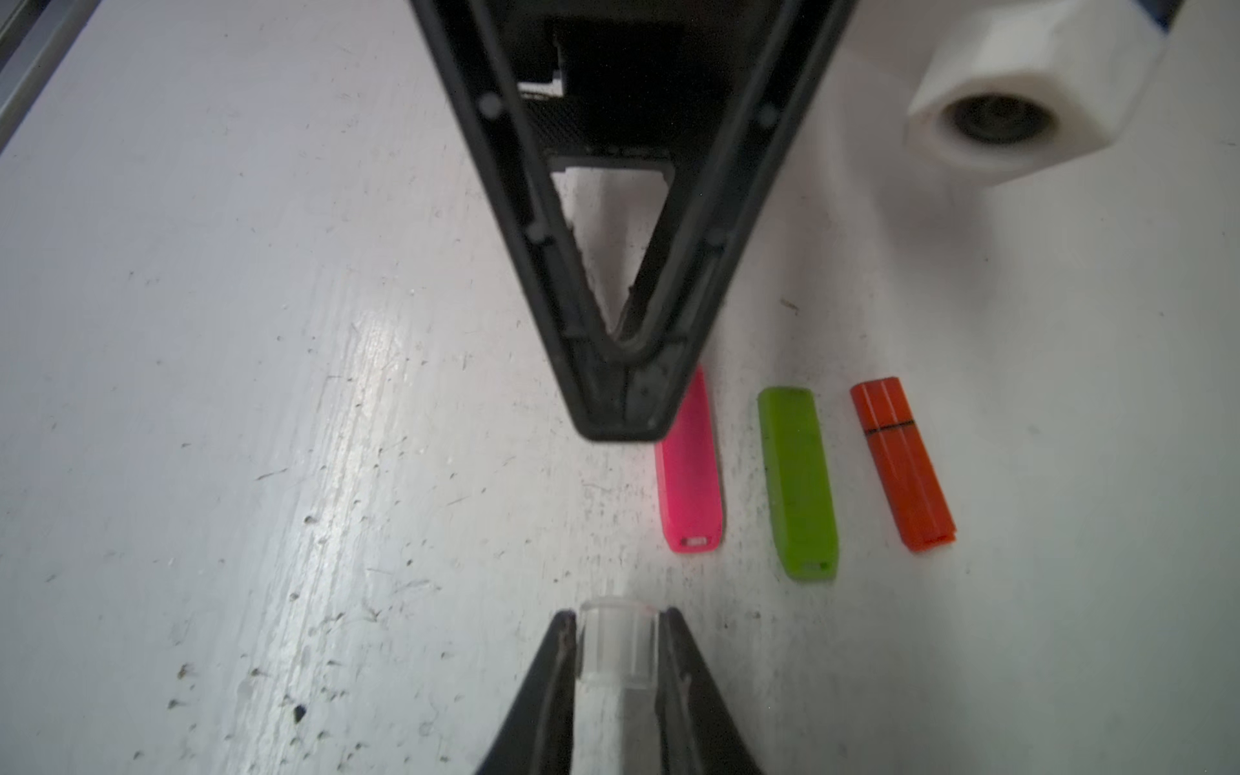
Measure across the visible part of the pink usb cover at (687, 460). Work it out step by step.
Real size ≈ 2.0 cm
Opposite edges: (656, 464), (716, 457)
Apparent size = √((716 - 656)² + (464 - 457)²) = 60 px
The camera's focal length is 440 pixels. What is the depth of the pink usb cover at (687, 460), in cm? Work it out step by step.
Depth = focal length × real size / apparent size = 440 × 2.0 / 60 = 14.7 cm
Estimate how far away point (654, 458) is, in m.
0.148
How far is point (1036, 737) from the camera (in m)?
0.138
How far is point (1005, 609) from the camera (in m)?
0.149
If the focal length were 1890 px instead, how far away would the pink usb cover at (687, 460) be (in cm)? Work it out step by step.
Depth = focal length × real size / apparent size = 1890 × 2.0 / 60 = 63.0 cm
